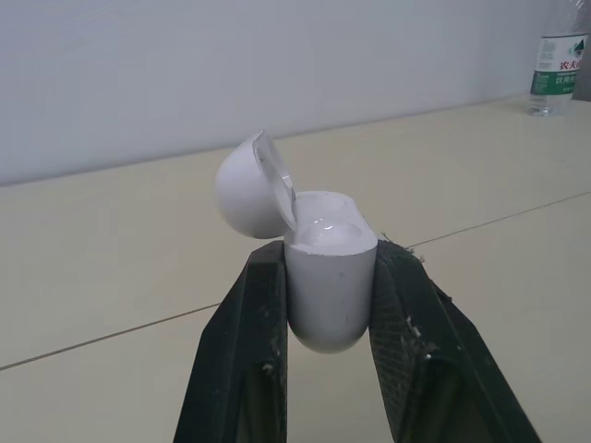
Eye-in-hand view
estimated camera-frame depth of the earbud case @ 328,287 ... 8 centimetres
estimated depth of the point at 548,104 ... 65 centimetres
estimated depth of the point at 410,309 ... 6 centimetres
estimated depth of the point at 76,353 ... 22 centimetres
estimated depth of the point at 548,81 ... 64 centimetres
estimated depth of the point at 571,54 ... 61 centimetres
